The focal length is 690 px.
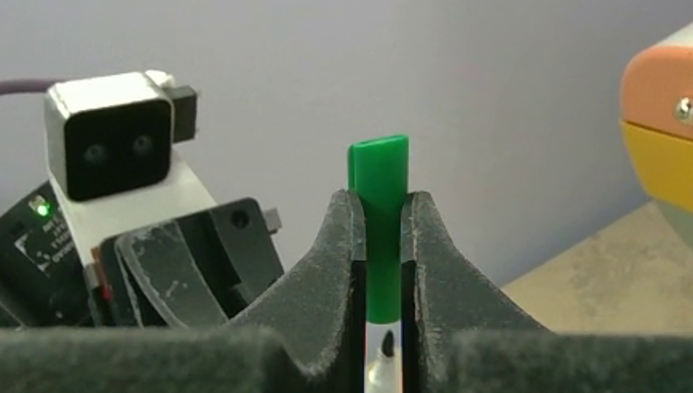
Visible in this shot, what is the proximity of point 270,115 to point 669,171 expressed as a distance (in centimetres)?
39.5

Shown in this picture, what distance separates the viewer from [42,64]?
678mm

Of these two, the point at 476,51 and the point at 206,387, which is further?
the point at 476,51

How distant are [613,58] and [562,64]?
2.54 inches

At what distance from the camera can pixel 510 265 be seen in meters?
0.84

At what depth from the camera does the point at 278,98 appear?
2.379 feet

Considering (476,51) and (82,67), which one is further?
(476,51)

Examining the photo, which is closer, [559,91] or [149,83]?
[149,83]

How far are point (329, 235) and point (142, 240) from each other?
15.5 cm

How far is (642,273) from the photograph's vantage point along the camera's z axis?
695 mm

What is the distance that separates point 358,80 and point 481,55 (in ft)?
0.46

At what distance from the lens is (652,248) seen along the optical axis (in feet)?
2.35

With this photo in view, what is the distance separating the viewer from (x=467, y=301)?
3.42 inches

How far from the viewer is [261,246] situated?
0.27m

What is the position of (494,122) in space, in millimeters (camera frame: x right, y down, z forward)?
(169, -85, 772)

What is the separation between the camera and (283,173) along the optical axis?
0.75 m

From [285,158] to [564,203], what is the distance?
1.117 ft

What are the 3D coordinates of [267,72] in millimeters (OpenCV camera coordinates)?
(-81, -129, 715)

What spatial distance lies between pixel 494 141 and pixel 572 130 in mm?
98

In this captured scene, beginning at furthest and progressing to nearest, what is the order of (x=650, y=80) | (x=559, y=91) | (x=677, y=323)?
(x=559, y=91) → (x=677, y=323) → (x=650, y=80)

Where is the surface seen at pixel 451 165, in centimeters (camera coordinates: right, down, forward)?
(12.0, -3.6, 78.2)

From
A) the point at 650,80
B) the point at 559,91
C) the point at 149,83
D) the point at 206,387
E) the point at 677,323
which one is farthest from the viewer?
the point at 559,91

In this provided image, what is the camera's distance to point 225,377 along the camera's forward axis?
0.04m
